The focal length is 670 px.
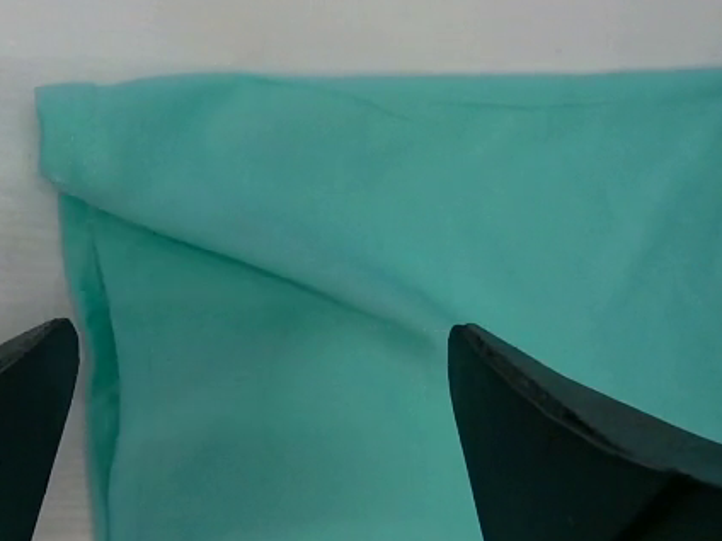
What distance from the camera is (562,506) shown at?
0.093 metres

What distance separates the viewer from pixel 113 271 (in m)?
0.200

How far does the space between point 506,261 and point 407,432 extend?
0.078 m

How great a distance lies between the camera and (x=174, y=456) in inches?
7.91

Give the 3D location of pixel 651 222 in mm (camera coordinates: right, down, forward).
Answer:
(128, -22, 311)

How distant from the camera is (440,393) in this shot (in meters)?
0.253

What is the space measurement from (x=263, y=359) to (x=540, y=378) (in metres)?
0.126

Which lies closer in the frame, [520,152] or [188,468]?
[188,468]

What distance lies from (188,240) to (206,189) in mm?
18

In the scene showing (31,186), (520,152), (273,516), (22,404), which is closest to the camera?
(22,404)

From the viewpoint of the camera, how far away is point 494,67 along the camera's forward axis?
0.272 meters

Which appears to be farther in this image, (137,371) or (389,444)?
(389,444)

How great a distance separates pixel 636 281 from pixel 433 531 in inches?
5.58

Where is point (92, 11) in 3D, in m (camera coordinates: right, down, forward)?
(-0.083, -0.081, 0.198)

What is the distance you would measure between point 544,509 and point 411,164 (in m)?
0.170

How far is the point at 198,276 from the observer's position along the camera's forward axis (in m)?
0.212

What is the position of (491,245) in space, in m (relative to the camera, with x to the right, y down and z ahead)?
(0.050, -0.010, 0.268)

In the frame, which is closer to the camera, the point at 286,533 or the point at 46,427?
the point at 46,427

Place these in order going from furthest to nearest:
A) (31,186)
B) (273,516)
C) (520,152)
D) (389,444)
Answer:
1. (520,152)
2. (389,444)
3. (273,516)
4. (31,186)

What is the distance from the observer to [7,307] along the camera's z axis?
186 millimetres

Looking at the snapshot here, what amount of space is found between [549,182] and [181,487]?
7.31 inches

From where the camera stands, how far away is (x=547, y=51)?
0.285m

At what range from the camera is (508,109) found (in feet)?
0.899
